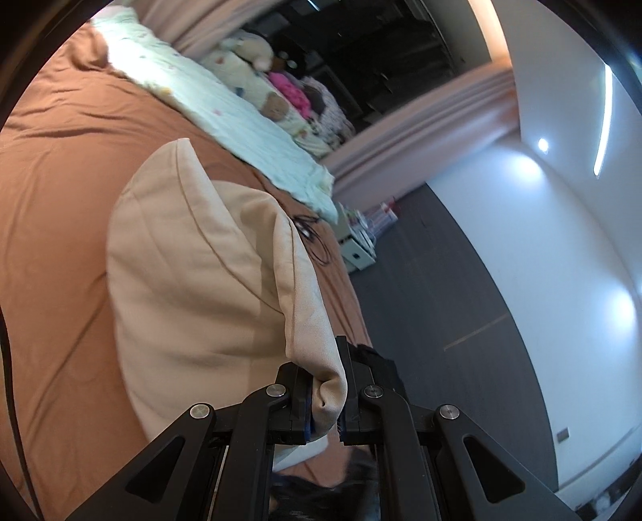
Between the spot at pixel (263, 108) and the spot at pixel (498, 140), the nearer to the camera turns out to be the spot at pixel (263, 108).
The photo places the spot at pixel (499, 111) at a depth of 1.2 m.
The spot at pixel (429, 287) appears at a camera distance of 1.6 m.
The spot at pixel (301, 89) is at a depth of 1.3 m.
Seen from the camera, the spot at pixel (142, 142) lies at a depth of 0.4 m.
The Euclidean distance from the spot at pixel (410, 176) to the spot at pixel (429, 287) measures 0.9 m.
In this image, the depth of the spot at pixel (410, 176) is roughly 1.7 m.
